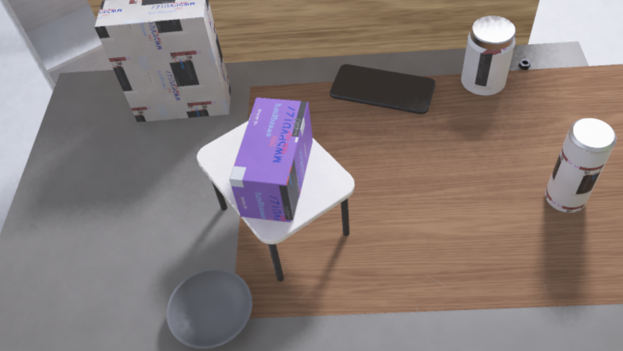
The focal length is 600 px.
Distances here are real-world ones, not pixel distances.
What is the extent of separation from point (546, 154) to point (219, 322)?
1.677 ft

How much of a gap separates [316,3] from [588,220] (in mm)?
689

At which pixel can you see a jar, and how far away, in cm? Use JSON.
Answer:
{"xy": [488, 55], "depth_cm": 86.9}

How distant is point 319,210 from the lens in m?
0.694

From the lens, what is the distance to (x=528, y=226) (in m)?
0.792

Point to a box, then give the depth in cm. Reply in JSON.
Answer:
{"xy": [165, 55], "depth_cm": 85.7}

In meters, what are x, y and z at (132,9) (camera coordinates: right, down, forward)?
(-0.247, -0.229, 0.829)

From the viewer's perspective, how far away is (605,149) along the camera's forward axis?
0.695m

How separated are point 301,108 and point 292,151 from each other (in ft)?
0.212

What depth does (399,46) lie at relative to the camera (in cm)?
130.8

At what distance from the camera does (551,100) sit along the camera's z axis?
923mm

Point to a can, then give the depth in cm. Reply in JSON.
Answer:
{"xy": [580, 164], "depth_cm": 71.9}

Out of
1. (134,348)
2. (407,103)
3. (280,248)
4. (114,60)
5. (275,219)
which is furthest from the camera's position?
(407,103)

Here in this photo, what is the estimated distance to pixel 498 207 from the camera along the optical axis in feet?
2.667

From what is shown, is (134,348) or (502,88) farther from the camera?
(502,88)

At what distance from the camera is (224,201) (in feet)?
2.729

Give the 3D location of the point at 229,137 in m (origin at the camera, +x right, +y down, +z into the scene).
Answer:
(-0.106, -0.049, 0.774)

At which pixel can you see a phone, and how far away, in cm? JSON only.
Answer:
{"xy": [383, 89], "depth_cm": 95.4}

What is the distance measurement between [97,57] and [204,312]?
4.006 ft

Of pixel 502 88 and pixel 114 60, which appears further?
pixel 502 88

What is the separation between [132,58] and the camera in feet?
2.817
